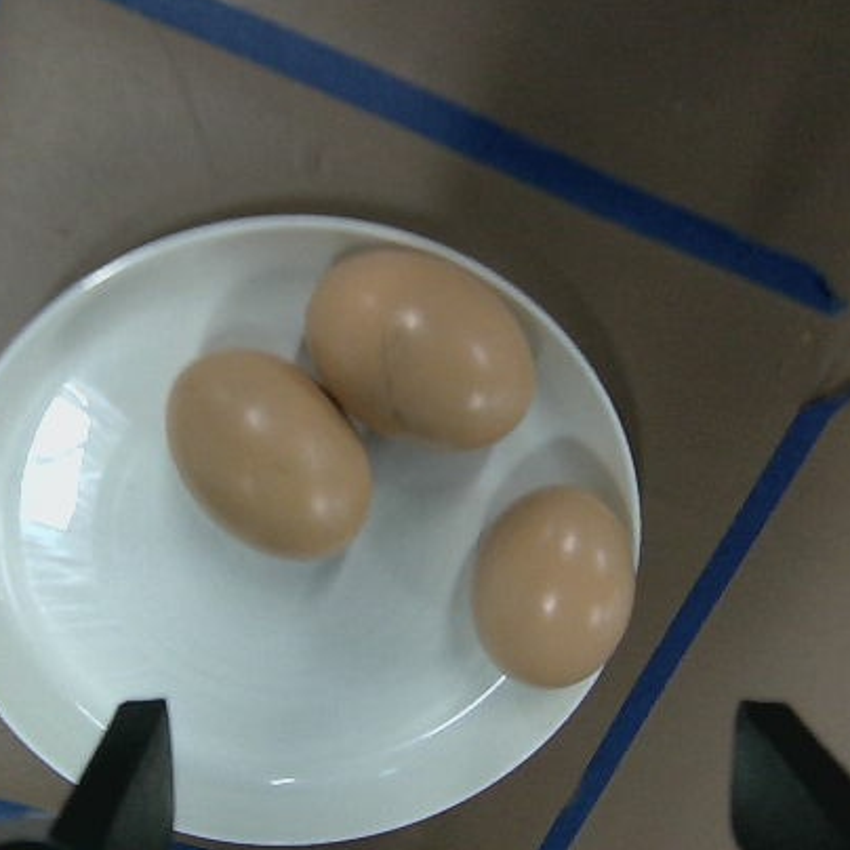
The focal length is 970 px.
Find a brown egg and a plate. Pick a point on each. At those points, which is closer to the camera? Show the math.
Brown egg: pixel (417, 346), depth ≈ 22.2 cm
Plate: pixel (341, 710), depth ≈ 29.6 cm
Compare the depths: 22.2 < 29.6
Answer: brown egg
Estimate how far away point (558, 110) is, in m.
0.238
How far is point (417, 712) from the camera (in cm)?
29.8
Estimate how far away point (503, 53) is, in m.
0.232
